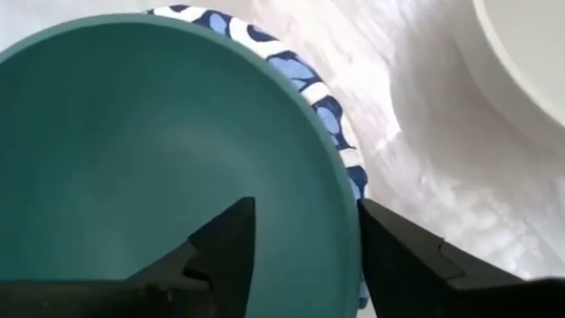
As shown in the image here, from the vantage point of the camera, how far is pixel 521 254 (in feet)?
0.575

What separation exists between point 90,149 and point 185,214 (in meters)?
0.048

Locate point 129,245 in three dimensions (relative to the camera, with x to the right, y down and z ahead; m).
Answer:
(-0.068, 0.038, 0.150)

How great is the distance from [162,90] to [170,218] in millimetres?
55

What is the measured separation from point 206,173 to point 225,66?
48 mm

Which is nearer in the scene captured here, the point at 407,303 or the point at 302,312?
the point at 407,303

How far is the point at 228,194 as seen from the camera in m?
0.144

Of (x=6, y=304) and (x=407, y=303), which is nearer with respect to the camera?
(x=6, y=304)

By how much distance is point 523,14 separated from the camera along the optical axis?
18.3 cm

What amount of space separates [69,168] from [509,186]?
0.697 feet

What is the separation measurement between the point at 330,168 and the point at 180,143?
0.069 meters

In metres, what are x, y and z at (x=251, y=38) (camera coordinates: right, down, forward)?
(-0.011, -0.044, 0.123)

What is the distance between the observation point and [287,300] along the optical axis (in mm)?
129

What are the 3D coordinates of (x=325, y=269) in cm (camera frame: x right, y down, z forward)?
(1.4, 3.8, 11.8)

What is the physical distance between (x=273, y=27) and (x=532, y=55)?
0.147 metres

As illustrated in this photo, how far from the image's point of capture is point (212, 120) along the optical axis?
0.137 metres

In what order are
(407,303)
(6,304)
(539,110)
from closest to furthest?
(6,304)
(407,303)
(539,110)

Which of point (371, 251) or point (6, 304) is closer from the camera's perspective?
point (6, 304)

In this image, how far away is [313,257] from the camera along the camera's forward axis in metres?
0.123

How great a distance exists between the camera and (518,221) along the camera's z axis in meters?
0.178

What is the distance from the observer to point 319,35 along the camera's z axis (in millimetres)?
216

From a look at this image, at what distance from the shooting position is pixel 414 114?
0.197 metres

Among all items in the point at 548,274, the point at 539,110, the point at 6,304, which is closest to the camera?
the point at 6,304
